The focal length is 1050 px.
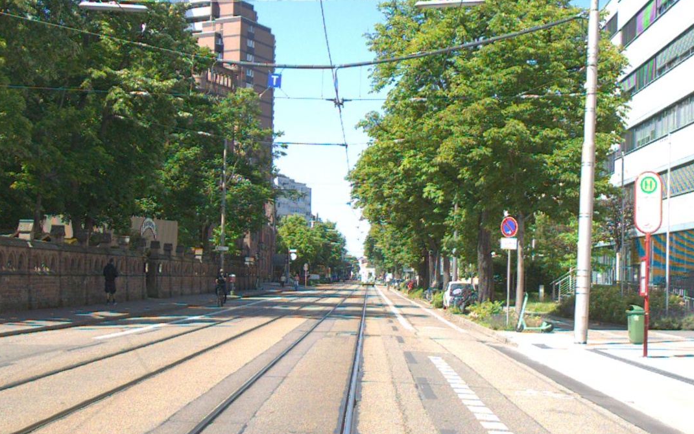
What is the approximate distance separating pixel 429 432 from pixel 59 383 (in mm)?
5630

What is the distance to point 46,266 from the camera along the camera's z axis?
119ft

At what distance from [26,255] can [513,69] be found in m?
17.0

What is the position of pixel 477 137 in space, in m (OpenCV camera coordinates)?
(4.04, -2.36, 32.90)

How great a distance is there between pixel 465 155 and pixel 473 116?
125cm

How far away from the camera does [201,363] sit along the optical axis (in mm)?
16584

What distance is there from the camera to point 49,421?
10025mm

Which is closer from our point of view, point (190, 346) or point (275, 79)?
point (190, 346)

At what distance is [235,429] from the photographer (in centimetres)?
995

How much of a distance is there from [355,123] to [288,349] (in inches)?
1014

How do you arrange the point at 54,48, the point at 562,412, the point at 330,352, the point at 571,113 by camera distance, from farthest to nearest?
1. the point at 571,113
2. the point at 54,48
3. the point at 330,352
4. the point at 562,412

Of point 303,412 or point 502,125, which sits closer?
point 303,412

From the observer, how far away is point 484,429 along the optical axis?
10.5m

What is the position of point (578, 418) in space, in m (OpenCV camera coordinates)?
(2.59, 2.16, 11.76)

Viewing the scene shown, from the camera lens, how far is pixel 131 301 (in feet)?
147

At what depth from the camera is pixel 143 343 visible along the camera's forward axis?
69.1 ft

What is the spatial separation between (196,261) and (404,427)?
5813 cm

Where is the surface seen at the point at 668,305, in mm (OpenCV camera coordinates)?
(10559, 2796, 34734)

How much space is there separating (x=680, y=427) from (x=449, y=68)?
2718 centimetres

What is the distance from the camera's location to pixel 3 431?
31.0 feet

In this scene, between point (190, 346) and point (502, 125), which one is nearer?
point (190, 346)

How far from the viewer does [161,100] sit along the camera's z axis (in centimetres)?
5187

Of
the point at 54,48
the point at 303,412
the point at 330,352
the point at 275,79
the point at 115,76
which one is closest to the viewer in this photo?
the point at 303,412
